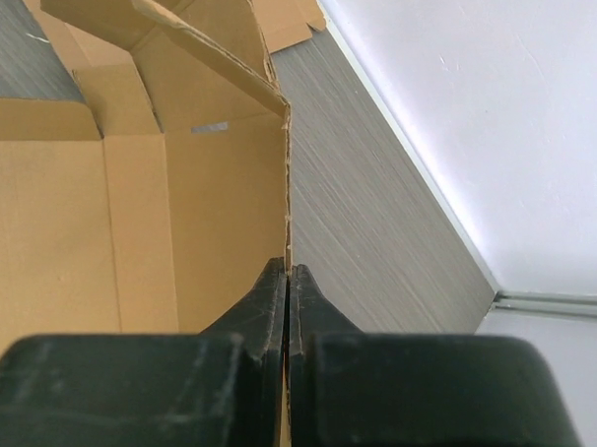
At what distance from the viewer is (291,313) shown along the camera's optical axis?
92 mm

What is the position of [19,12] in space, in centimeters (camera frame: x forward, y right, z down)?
(35.4, -26.1, -19.7)

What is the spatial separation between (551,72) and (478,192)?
21.2 centimetres

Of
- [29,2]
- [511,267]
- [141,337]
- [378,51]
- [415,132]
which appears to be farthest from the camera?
[511,267]

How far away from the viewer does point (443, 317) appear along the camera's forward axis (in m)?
0.611

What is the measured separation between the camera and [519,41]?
441mm

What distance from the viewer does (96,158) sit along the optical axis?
323 mm

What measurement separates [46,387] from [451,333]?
66.3 cm

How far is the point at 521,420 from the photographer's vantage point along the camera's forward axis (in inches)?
1.19

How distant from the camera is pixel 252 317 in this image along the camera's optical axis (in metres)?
0.088

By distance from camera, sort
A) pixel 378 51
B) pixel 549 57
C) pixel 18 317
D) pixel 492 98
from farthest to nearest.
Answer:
1. pixel 378 51
2. pixel 492 98
3. pixel 549 57
4. pixel 18 317

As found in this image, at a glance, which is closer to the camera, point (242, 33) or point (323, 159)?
point (242, 33)

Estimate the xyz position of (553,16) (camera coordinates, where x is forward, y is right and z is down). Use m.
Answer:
(0.406, 0.270, -0.220)

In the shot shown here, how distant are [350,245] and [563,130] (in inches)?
11.77

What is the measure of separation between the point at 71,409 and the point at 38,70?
429 millimetres

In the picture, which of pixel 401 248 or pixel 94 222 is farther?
pixel 401 248

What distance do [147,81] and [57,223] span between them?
0.137 metres

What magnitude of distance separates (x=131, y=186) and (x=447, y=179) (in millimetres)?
492

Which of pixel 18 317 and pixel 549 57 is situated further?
pixel 549 57

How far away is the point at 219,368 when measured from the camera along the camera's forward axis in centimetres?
3.4

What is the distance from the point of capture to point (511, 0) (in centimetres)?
42.0

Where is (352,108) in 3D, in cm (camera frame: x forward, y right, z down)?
(55.4, 7.7, -16.5)

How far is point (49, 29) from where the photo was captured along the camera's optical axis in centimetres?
36.2
